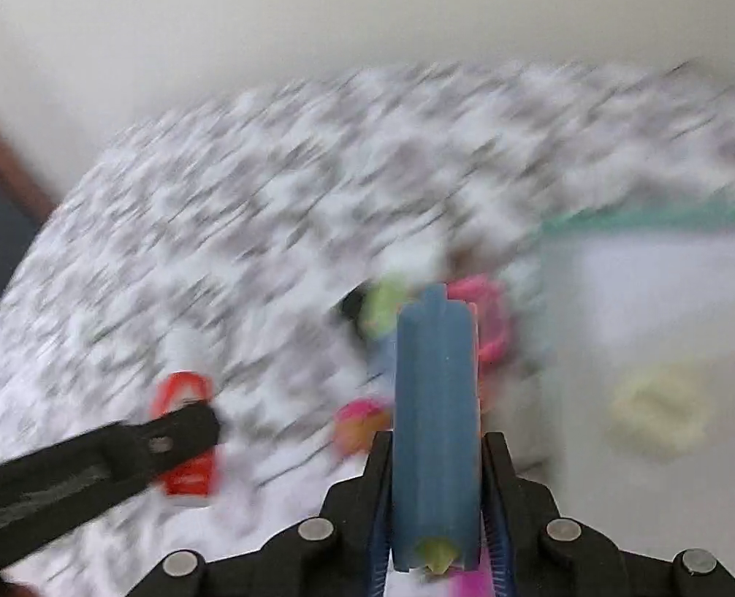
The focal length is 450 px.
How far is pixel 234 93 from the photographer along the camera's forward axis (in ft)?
2.134

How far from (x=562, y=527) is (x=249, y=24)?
2.276 feet

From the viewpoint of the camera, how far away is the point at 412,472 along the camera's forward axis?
0.093 m

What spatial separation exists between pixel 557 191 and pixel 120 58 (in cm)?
81.5

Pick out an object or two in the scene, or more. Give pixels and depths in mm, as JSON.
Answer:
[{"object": "teal-edged white tray", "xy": [703, 324], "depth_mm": 226}, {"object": "blue ridged block", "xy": [437, 419], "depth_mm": 99}]

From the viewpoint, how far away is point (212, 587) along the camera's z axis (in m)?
0.064

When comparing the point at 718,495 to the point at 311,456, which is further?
the point at 311,456

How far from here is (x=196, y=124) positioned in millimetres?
631

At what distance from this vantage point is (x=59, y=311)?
1.640 feet

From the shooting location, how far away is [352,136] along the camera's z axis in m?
0.454

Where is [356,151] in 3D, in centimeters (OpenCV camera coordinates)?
(-1.4, -14.7, 43.5)

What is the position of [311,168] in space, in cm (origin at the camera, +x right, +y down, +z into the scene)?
(-5.9, -13.2, 44.4)

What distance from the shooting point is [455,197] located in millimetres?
356

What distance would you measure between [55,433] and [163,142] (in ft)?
1.527

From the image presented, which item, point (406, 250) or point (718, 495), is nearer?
point (718, 495)

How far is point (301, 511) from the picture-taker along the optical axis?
0.851 ft

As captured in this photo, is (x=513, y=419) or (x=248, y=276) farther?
(x=248, y=276)

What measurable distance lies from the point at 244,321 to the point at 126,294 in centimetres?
18.9
